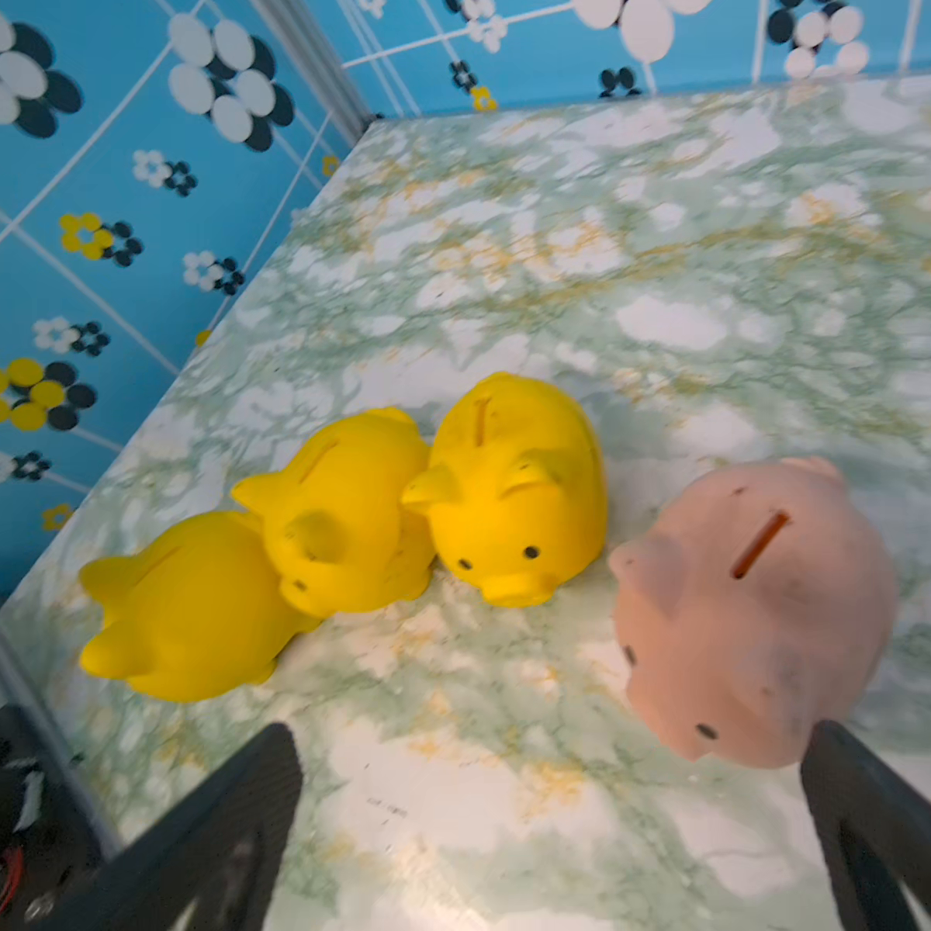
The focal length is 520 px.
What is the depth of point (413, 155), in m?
0.631
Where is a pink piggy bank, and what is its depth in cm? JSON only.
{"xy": [753, 615], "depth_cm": 17.6}
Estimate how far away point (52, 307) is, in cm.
56.5
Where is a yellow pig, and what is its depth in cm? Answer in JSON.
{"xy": [510, 489], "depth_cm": 24.1}
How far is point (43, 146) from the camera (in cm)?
53.2
